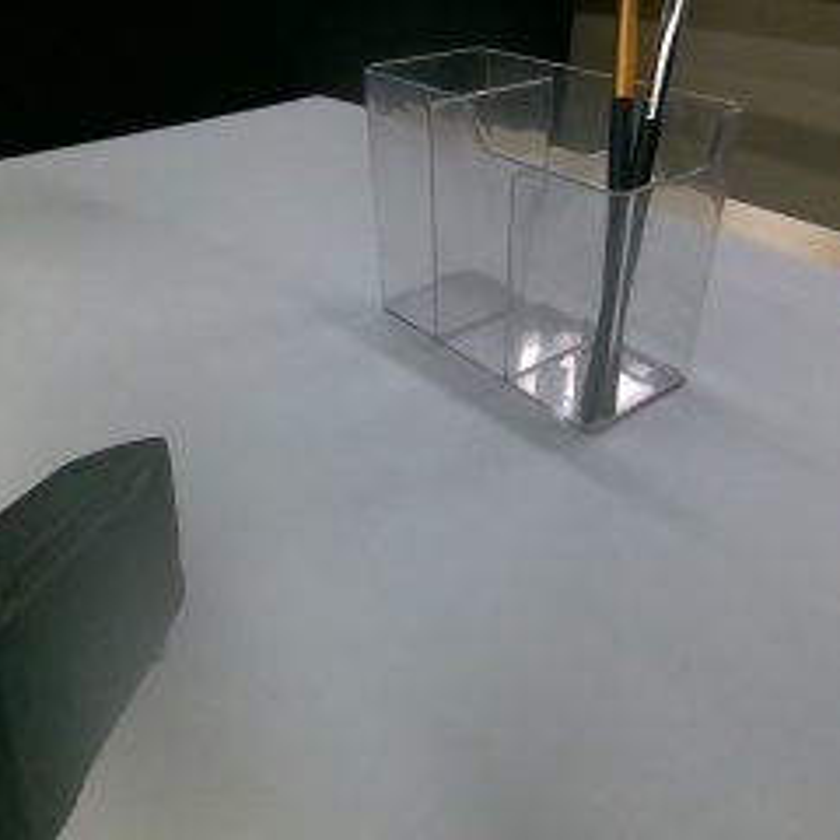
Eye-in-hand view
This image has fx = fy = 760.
For the slowest grab of the holder located at 551,225, should the gripper parked at the left or right edge of the picture be used?
left
Splitting the image down the middle, would the right piece hold more or less of the brushes than the left piece?
more
